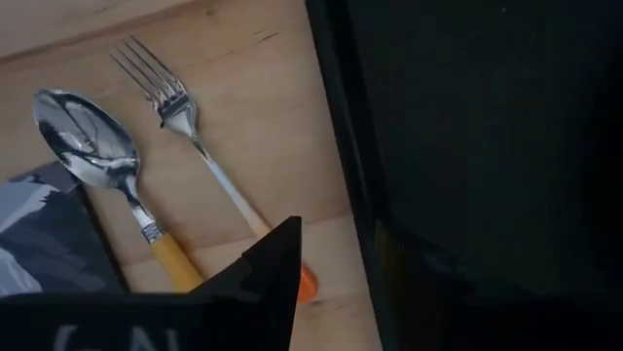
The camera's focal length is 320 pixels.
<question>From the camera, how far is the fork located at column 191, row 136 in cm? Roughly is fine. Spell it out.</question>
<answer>seventeen centimetres</answer>
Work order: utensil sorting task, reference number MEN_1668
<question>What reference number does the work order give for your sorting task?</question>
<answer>The reference number is MEN_1668.</answer>
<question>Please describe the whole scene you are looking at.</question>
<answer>You are looking down at a light wooden surface with a metal spoon and a metal fork on it. A large black tray-like object fills the right side, and a dark item with pale markings is at the left edge. Your dark gripper reaches in from the bottom of the view.</answer>
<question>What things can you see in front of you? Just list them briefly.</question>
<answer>A spoon, a fork, a black tray-like object, a dark item with pale markings, and black gripper fingers.</answer>
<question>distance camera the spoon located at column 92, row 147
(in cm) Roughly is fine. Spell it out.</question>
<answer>seventeen centimetres</answer>
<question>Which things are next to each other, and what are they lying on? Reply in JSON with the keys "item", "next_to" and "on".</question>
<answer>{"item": "fork", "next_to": "spoon", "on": "wooden surface"}</answer>
